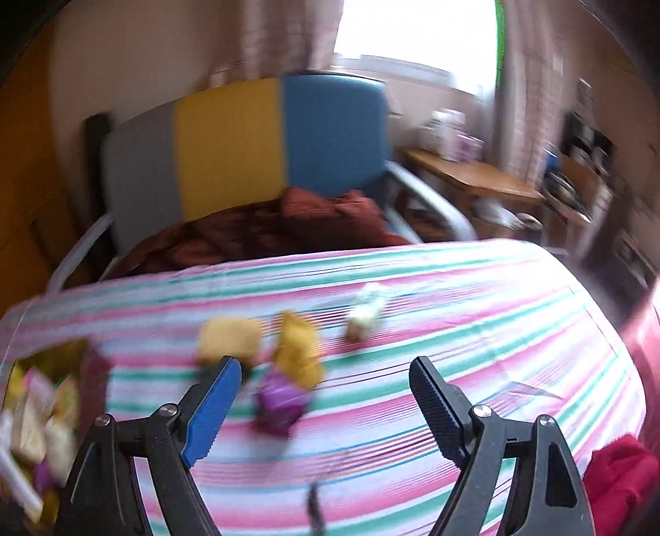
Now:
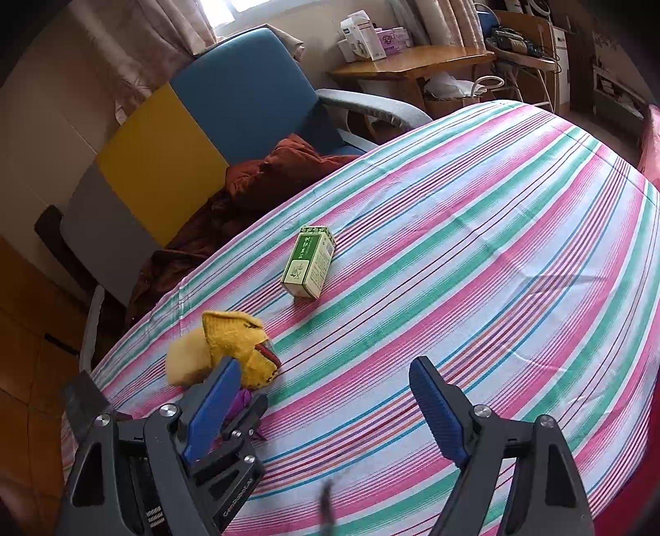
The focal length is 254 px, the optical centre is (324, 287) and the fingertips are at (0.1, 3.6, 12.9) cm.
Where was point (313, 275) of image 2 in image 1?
[371, 323]
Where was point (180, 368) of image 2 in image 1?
[219, 346]
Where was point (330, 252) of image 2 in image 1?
[380, 310]
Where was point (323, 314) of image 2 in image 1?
[365, 355]
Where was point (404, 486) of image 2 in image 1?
[403, 499]
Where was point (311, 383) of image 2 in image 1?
[348, 403]
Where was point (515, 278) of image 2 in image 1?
[504, 379]
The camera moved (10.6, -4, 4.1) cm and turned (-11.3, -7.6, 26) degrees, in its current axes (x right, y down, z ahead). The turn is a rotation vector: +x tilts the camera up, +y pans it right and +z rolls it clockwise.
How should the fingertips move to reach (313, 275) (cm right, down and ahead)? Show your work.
In image 1: (371, 323)
Lens distortion: small
With the camera's turn undone = (371, 323) rotated by (11.3, 7.6, -26) degrees = (406, 242)
Disparity in x = 406 − 313 = 93 px
Pixels from centre = 406 − 324 = 82 px
Depth = (focal length × move right − pixels from centre × move ahead) ÷ disparity = (254 × 10.6 − 82 × 4.1) ÷ 93 = (2692.4 − 336.2) ÷ 93 = 2356.2 ÷ 93 = 25.3 cm
Right of the camera = (x − centre x) × depth ÷ focal length = (313 − 324) × 25.3 ÷ 254 = -1.1 cm
Down from the camera = (y − centre y) × depth ÷ focal length = (275 − 287) × 25.3 ÷ 254 = -1.2 cm
Offset = (right, down, depth) − fingertips = (-1.1, -1.2, 25.3) − (0.1, 3.6, 12.9) = (-1.2, -4.8, 12.4) cm
Would closing now pinch that exact spot? no
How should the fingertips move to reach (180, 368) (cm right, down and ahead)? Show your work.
In image 1: (219, 346)
Lens distortion: too large to triangulate
Depth ≈ 23.3 cm
Right of the camera ≈ -15.6 cm
Down from the camera ≈ 8.8 cm
Offset = (right, down, depth) − fingertips = (-15.6, 8.8, 23.3) − (0.1, 3.6, 12.9) = (-15.7, 5.2, 10.4) cm
Would closing now pinch that exact spot? no
